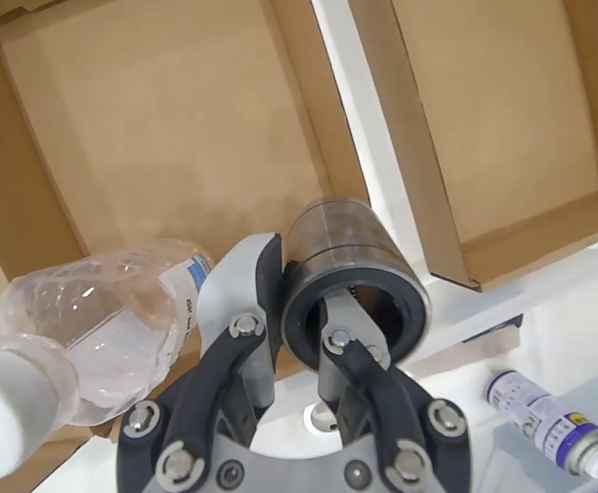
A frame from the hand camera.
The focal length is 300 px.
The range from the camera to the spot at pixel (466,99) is 25.4 cm.
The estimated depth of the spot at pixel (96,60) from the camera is 21.7 cm.
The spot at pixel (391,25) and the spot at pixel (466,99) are 11.2 cm apart.
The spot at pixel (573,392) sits 30.6 cm from the camera.
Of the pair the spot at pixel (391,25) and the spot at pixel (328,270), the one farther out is the spot at pixel (391,25).
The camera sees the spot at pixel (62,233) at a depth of 21.7 cm.
